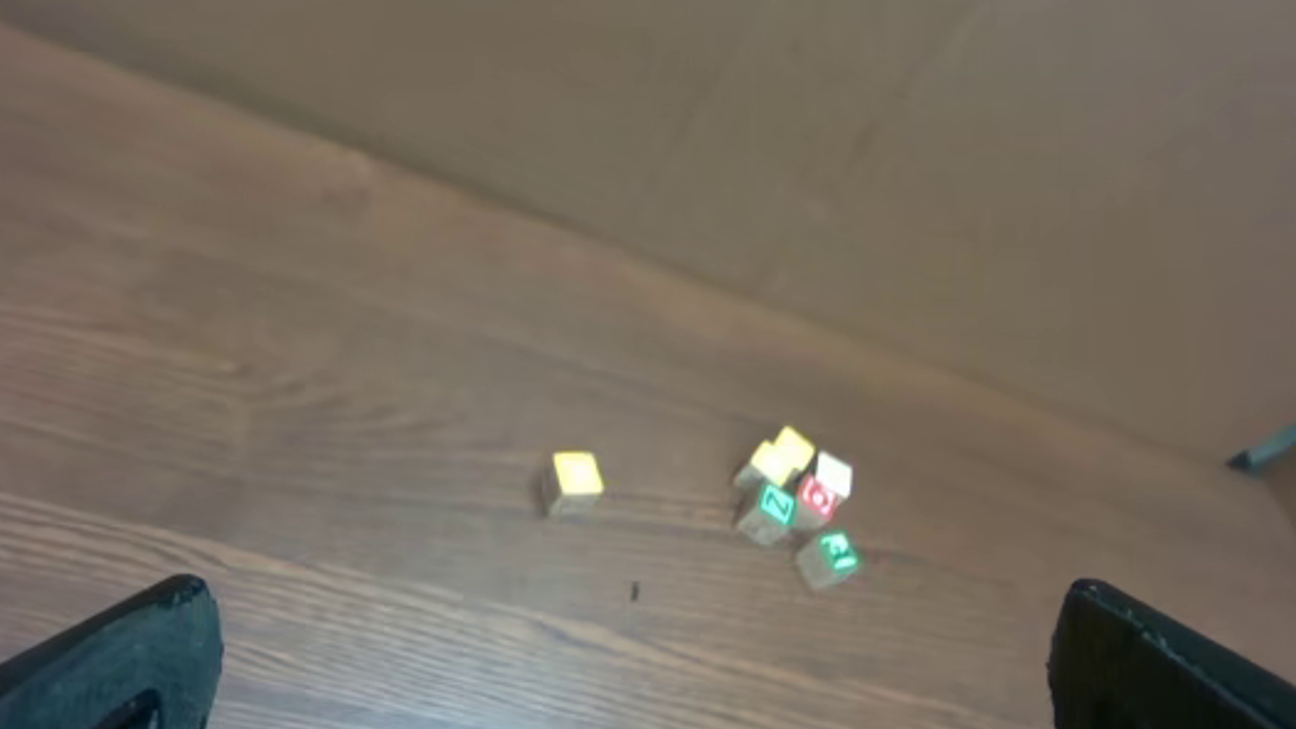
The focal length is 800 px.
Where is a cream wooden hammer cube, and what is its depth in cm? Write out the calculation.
Location: (575, 486)
Endpoints: (565, 451), (577, 511)
Span in pixels = sqrt((577 - 565)^2 + (511 - 451)^2) = 61 px
Physical span: about 4.1 cm
Depth = focal length * physical span / span in pixels = 800 * 4.1 / 61 = 53.8 cm
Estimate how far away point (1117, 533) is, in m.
0.79
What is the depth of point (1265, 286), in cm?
77.2
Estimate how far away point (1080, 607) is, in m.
0.09
